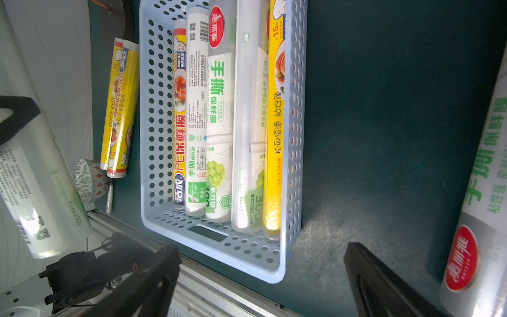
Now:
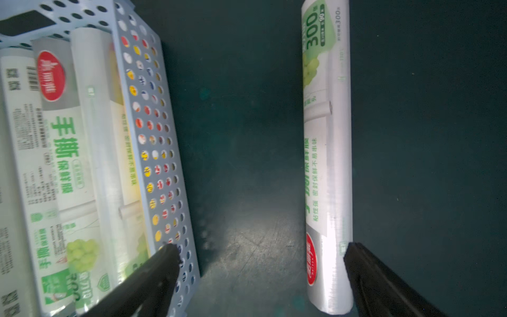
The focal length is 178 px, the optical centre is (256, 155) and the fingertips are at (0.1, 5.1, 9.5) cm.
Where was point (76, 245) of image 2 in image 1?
[212, 164]
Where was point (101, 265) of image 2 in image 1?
[225, 186]
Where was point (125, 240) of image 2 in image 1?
[248, 172]
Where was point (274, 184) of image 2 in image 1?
[414, 157]
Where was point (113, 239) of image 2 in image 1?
[241, 168]
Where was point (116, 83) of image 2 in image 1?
[265, 31]
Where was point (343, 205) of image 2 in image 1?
out of view
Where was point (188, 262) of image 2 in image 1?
[296, 210]
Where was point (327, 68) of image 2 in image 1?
out of view
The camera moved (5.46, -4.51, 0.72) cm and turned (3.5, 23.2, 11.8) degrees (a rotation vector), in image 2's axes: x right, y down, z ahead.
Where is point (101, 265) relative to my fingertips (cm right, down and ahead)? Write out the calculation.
In image 1: (225, 186)
Lens distortion: small
Without the rotation = (225, 186) rotated by (-3.5, -23.2, -11.8) degrees = (150, 219)
Shift in x = 150 - 101 = 49 px
Pixels from centre = 150 - 256 = -106 px
Depth = (focal length × move right - pixels from centre × move ahead) / shift = (178 × 5.46 - (-106) × 0.72) / 49 = (971.88 - (-76.32)) / 49 = 1048.2 / 49 = 21.4 cm
Right of the camera ≈ -18.8 cm
Down from the camera ≈ 12.3 cm
Offset = (right, down, depth) - fingertips = (-18.8, 12.3, 21.4) - (0.1, 5.1, 9.5) = (-18.9, 7.2, 11.9) cm
Between the fingers? no
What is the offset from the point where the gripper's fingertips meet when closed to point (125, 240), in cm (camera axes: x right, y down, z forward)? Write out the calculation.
In image 1: (248, 172)
Lens distortion: small
Without the rotation = (248, 172) rotated by (-3.5, -23.2, -11.8) degrees = (176, 195)
Shift in x = 176 - 125 = 51 px
Pixels from centre = 176 - 256 = -80 px
Depth = (focal length × move right - pixels from centre × move ahead) / shift = (178 × 5.46 - (-80) × 0.72) / 51 = (971.88 - (-57.6)) / 51 = 1029.48 / 51 = 20.2 cm
Right of the camera ≈ -15.0 cm
Down from the camera ≈ 9.0 cm
Offset = (right, down, depth) - fingertips = (-15.0, 9.0, 20.2) - (0.1, 5.1, 9.5) = (-15.1, 3.9, 10.7) cm
Between the fingers? no
